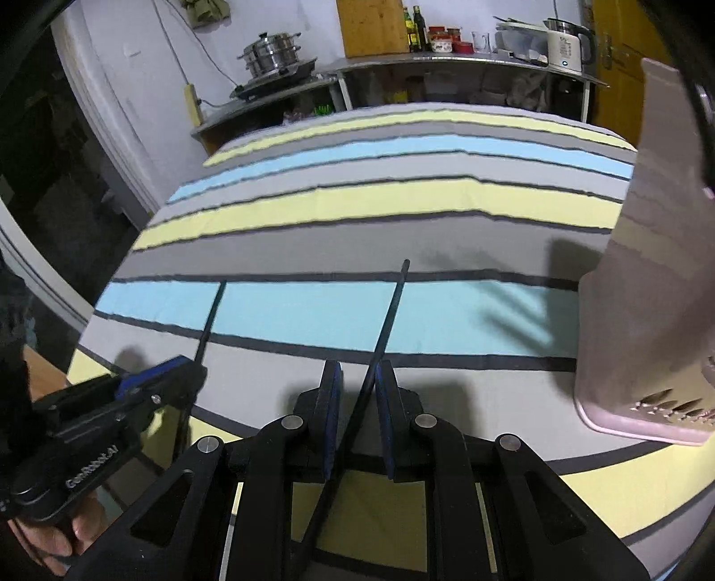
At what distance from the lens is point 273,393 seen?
137 millimetres

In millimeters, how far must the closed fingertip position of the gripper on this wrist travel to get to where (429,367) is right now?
35

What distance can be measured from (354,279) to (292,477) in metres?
0.121

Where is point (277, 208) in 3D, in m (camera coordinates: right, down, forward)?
(-0.072, -0.085, 0.239)

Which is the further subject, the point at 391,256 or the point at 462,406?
the point at 391,256

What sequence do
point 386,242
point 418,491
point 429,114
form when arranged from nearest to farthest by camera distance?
point 418,491
point 386,242
point 429,114

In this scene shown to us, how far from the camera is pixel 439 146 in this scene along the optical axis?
0.244 metres

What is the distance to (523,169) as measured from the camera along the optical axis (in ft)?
0.649

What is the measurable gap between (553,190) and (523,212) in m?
0.054

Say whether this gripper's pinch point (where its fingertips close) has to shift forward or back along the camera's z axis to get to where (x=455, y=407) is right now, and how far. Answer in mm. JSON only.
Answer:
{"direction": "back", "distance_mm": 18}

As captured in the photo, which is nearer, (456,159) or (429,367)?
(429,367)

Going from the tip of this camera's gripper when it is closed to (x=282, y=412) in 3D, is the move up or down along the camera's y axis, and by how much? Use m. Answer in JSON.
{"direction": "down", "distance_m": 0.021}

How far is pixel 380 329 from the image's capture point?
0.144m

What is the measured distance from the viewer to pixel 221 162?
1.259 ft

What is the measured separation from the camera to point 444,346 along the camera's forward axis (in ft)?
0.424

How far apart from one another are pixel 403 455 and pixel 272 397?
0.294 ft

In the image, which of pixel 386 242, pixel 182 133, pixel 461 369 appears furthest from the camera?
pixel 182 133

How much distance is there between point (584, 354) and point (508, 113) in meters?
0.370

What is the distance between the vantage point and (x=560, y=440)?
86 millimetres

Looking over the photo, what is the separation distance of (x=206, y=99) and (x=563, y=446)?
165.7 cm

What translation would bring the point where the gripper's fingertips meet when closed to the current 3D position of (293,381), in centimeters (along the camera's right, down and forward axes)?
(-3.3, 0.7, 0.9)

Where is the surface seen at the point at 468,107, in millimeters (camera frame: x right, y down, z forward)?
(171, -287, 312)

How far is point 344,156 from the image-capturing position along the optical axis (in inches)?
10.64

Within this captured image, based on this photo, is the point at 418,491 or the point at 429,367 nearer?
the point at 418,491

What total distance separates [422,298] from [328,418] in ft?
0.291

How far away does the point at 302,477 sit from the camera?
65 mm

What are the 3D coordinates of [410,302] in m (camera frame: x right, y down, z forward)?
(0.030, 0.002, 0.149)
